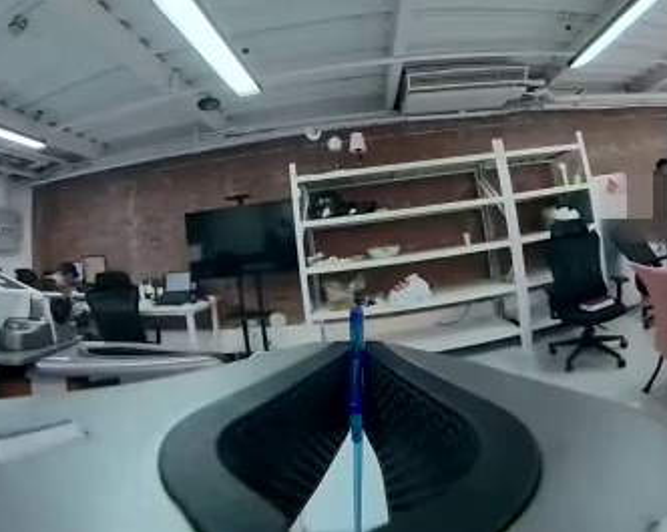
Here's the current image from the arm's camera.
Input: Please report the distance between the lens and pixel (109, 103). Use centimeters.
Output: 247.5 cm
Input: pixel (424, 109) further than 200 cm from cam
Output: yes
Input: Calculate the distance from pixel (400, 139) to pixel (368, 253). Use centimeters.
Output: 139.3 cm
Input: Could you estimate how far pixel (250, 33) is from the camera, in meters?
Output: 1.810 m
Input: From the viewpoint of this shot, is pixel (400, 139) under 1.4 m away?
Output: no
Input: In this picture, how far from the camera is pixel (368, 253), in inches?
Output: 108.6 in
